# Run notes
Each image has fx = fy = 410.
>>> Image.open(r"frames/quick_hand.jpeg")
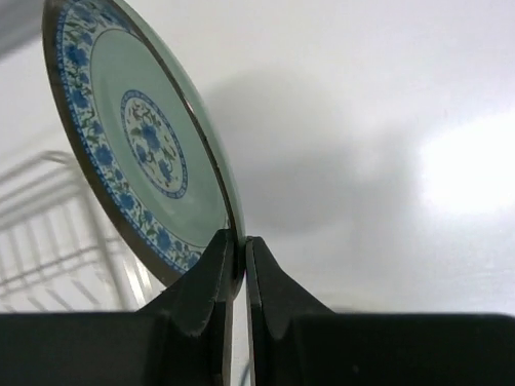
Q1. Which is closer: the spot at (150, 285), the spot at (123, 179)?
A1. Should be the spot at (123, 179).

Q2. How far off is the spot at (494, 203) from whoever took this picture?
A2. Estimated at 31.9 centimeters.

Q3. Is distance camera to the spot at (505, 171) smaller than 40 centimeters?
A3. Yes

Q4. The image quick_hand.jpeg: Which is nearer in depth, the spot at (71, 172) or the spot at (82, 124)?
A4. the spot at (82, 124)

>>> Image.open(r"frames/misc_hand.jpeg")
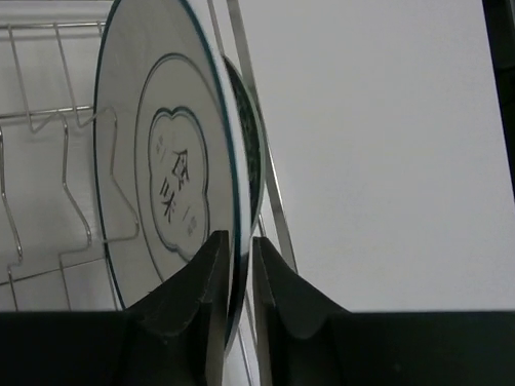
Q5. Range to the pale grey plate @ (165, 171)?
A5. About 21.7 centimeters from the camera.

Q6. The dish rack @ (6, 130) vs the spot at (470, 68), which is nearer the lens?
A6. The dish rack @ (6, 130) is closest.

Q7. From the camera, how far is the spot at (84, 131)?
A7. I'd say 30.6 centimeters.

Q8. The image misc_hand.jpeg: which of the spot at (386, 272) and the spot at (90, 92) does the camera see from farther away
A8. The spot at (386, 272) lies farther out.

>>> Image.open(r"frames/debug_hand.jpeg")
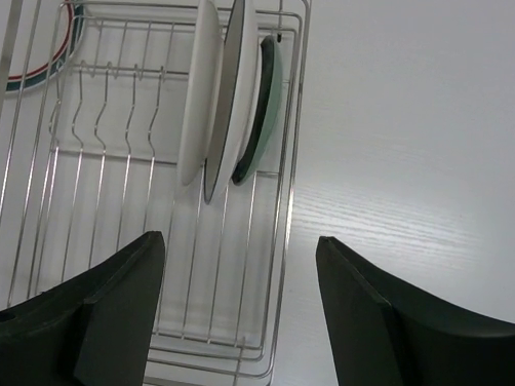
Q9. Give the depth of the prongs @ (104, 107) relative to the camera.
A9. It's roughly 49.5 centimeters from the lens.

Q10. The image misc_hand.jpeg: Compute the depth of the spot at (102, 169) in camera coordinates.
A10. Close to 28.4 centimeters.

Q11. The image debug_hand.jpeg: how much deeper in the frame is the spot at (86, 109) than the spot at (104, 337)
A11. Something like 41.1 centimeters.

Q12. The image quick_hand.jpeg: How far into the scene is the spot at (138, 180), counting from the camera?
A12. Around 20.2 centimeters.

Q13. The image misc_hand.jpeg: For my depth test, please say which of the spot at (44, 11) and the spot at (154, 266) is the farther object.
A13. The spot at (44, 11) is the farther one.

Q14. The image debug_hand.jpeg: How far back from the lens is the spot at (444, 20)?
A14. Depth: 47.7 centimeters.

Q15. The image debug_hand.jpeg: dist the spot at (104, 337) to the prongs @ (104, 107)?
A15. About 45.9 centimeters apart.

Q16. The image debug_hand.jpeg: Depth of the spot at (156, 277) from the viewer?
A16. Approximately 13.9 centimeters.

